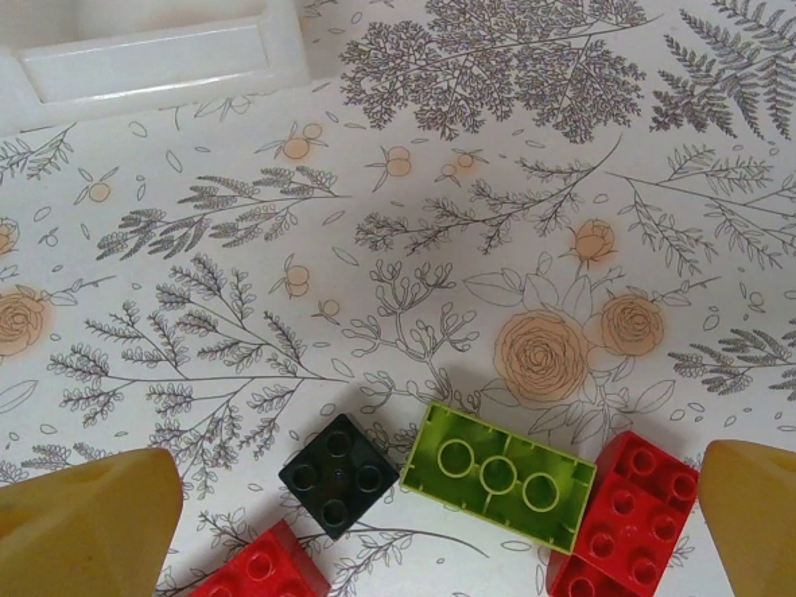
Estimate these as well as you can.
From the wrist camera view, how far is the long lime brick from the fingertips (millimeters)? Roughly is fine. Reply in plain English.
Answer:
Right now, the long lime brick is 108 mm from the gripper tips.
